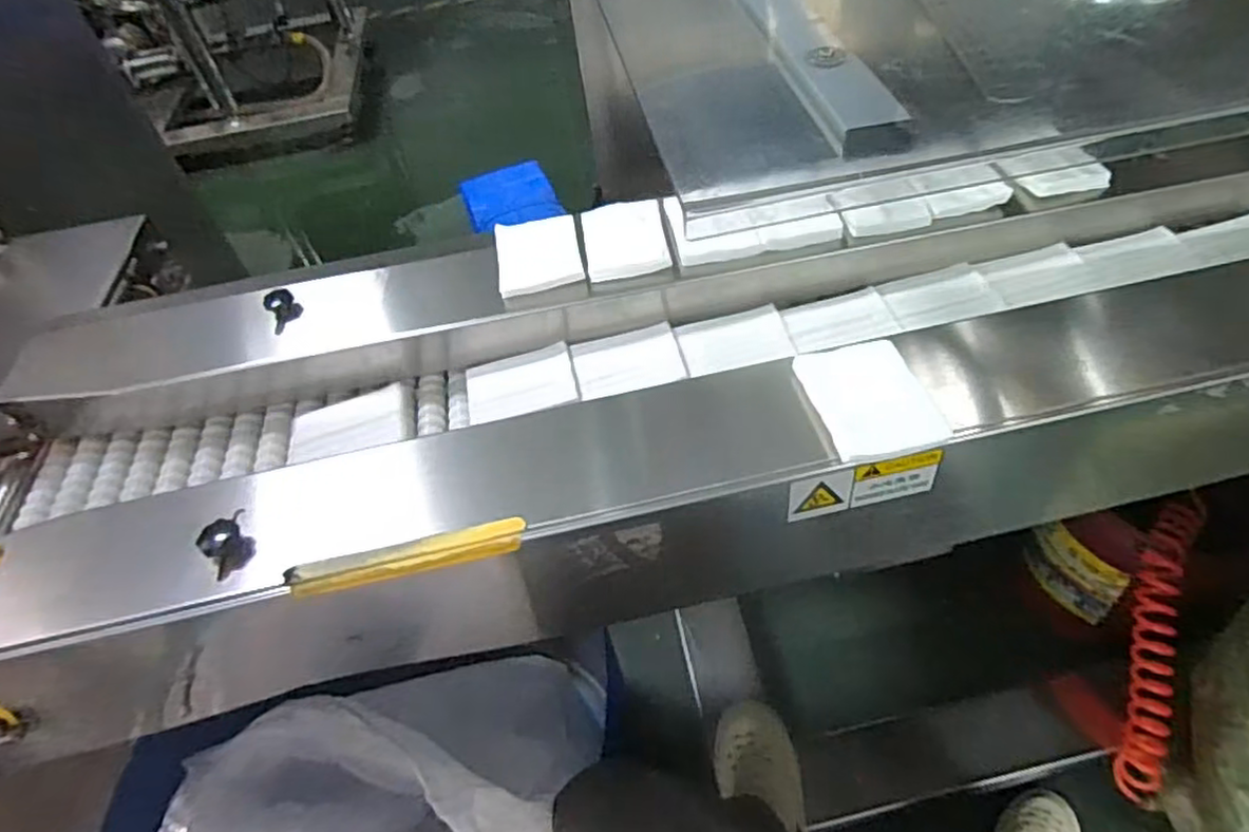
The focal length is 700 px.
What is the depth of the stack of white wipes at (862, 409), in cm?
46.8
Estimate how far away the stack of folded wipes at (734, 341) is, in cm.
59.8
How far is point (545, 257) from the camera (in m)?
0.615
